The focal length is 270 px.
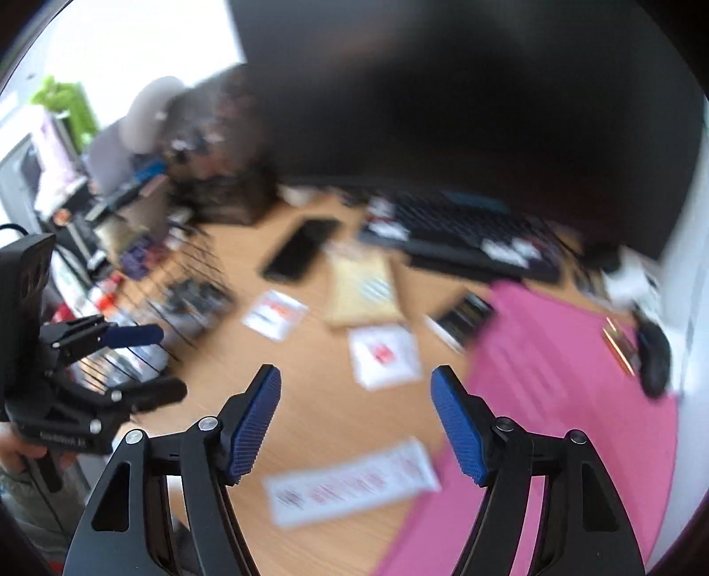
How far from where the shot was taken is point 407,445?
21.7 cm

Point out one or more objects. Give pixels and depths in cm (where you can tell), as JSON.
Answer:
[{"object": "long white packet", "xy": [354, 483], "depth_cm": 20.0}, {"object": "mouse", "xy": [655, 354]}]

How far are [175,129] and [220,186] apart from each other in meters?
0.173

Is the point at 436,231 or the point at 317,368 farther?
the point at 436,231

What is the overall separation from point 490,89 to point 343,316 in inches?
11.17

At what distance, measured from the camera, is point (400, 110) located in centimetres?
22.7

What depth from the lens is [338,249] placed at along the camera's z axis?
414 mm

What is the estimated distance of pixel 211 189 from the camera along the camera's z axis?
18.52 inches

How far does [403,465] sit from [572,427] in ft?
0.582

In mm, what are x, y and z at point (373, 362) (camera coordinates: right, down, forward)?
(21, 68, 282)

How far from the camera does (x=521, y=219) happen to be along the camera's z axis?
0.349m

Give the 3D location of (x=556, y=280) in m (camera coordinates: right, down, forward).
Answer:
(0.268, -0.022, 0.289)

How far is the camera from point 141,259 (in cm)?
44.7

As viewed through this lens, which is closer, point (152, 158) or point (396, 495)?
point (396, 495)

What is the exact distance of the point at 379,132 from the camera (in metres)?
0.258

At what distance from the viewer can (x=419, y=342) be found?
0.952 feet

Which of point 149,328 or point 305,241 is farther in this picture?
point 305,241

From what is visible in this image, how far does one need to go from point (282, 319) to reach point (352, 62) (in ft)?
1.022
